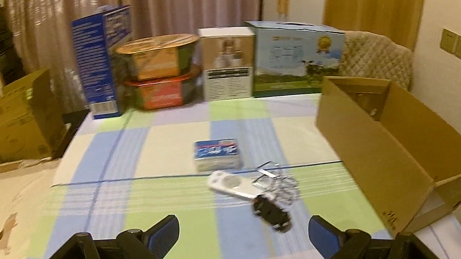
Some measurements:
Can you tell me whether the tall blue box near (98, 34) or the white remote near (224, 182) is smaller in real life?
the white remote

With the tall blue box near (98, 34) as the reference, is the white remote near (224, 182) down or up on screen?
down

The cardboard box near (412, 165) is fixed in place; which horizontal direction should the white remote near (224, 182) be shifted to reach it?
right

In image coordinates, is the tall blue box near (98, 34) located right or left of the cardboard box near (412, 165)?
left

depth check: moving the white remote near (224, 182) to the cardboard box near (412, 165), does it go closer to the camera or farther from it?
closer

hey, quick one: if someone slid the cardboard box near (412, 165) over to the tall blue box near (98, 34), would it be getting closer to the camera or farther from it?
farther

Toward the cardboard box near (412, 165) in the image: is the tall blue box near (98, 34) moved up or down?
down

